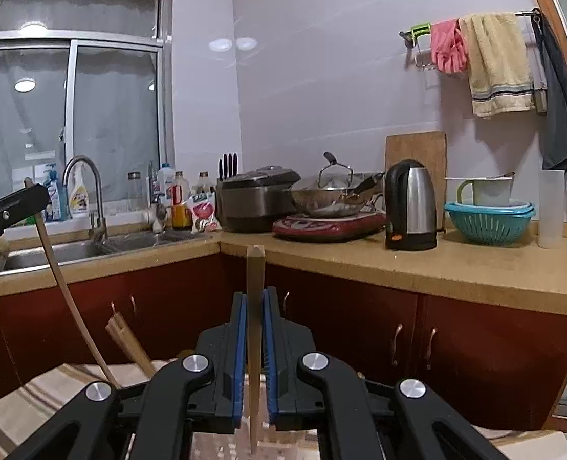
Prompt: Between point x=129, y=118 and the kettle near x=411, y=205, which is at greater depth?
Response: point x=129, y=118

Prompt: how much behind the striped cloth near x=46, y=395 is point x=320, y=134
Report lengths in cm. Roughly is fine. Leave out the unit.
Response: 99

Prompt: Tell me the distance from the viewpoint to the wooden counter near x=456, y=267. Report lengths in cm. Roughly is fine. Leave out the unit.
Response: 61

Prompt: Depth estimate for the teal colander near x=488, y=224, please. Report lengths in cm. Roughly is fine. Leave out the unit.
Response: 71

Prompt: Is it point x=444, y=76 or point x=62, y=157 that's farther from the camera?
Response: point x=62, y=157

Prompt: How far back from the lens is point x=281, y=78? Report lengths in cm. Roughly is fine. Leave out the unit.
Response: 153

